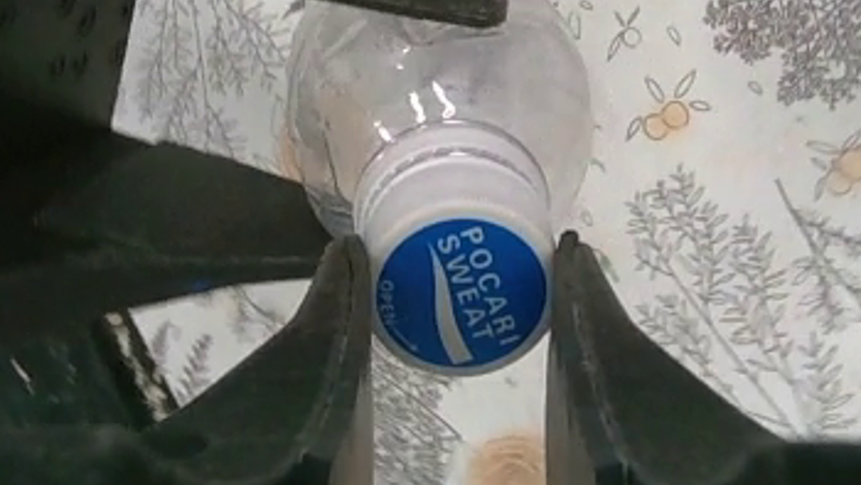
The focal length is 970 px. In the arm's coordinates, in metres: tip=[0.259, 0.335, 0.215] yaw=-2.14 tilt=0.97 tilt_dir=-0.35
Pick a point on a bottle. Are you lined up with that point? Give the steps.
Bottle: at (441, 139)
Where the gripper would land if it went straight down: (474, 263)
Gap right in the image ≈ -0.005 m
Gap up in the image ≈ 0.019 m
Image right, in the arm's axes = (cos(yaw), sin(yaw)) = (cos(-2.14), sin(-2.14)) = (-0.539, -0.842)
Image up, in the arm's axes = (-sin(yaw), cos(yaw)) = (0.842, -0.539)
Move = gap right × image right + gap up × image up = -0.005 × (-0.539, -0.842) + 0.019 × (0.842, -0.539) = (0.019, -0.006) m
New position = tip + move = (0.259, 0.335) + (0.019, -0.006) = (0.278, 0.329) m
Length of the move = √(0.019² + (-0.006)²) = 0.01992 m
Lined up (within 0.02 m)? 0.01992 < 0.02, so yes
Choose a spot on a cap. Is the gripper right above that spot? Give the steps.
Cap: at (451, 200)
Where the gripper would land if it went straight down: (474, 263)
Gap right in the image ≈ 0.001 m
Gap up in the image ≈ 0.010 m
Image right, in the arm's axes = (cos(yaw), sin(yaw)) = (cos(-2.14), sin(-2.14)) = (-0.539, -0.842)
Image up, in the arm's axes = (-sin(yaw), cos(yaw)) = (0.842, -0.539)
Move = gap right × image right + gap up × image up = 0.001 × (-0.539, -0.842) + 0.010 × (0.842, -0.539) = (0.008, -0.006) m
New position = tip + move = (0.259, 0.335) + (0.008, -0.006) = (0.267, 0.329) m
Length of the move = √(0.008² + (-0.006)²) = 0.010 m
Lined up (within 0.02 m)? 0.010 < 0.02, so yes
